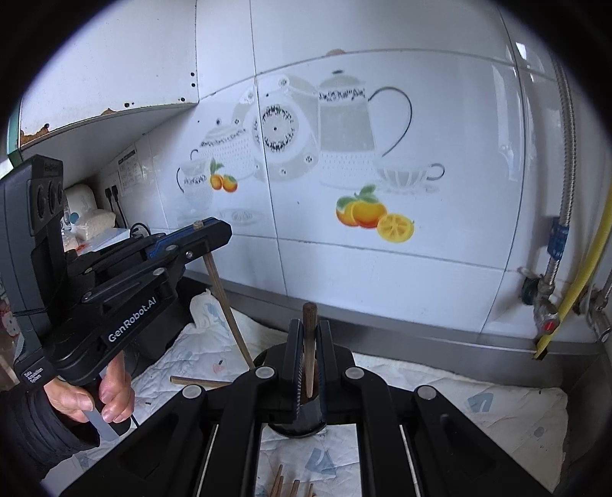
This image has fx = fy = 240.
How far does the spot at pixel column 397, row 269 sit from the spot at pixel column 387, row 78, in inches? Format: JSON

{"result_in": 9.3}

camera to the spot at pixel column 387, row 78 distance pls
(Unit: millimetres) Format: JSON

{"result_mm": 184}

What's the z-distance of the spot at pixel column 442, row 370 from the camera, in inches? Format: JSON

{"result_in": 11.6}

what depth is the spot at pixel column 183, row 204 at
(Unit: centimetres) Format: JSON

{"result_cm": 43.1}

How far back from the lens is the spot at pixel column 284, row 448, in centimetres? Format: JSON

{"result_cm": 26.4}

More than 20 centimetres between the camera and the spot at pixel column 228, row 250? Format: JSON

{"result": true}

